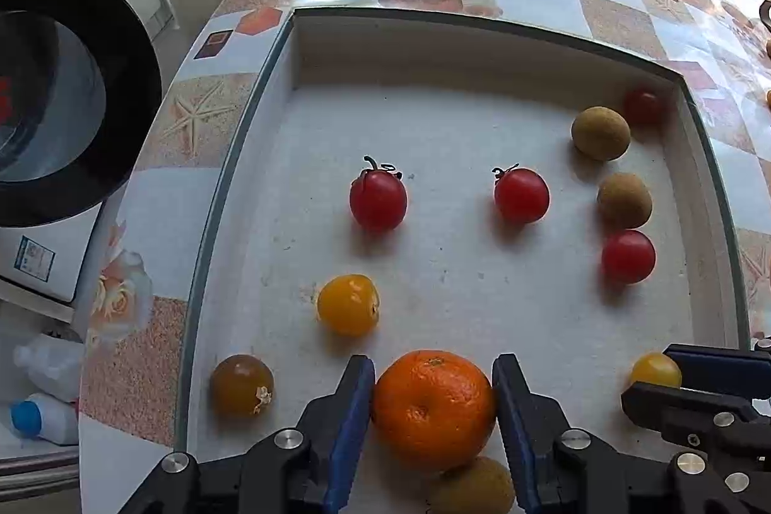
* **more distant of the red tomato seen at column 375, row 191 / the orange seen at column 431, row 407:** the red tomato
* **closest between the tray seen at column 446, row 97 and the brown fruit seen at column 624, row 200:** the brown fruit
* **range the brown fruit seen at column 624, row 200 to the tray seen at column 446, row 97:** 97 mm
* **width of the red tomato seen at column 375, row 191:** 22 mm
